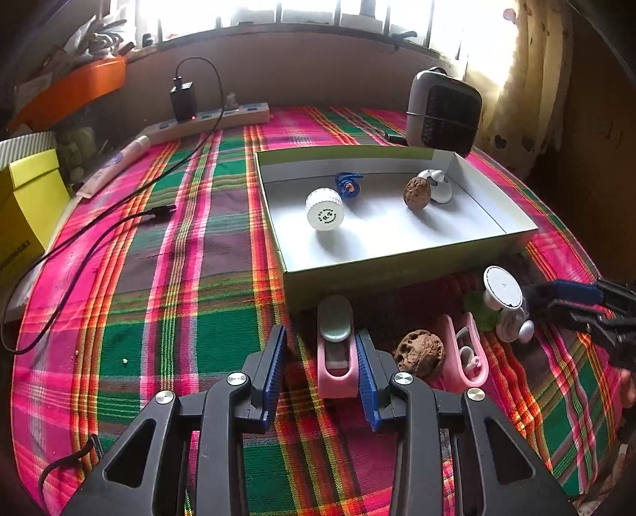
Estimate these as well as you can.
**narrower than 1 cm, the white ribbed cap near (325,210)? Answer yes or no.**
no

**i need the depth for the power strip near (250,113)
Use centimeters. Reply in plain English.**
About 34.5 cm from the camera.

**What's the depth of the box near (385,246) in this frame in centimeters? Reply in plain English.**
17.7 cm.

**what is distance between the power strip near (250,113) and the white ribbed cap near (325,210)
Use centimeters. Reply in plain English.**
Roughly 31.1 cm.

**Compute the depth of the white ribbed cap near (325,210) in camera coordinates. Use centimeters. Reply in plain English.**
About 16.7 cm from the camera.

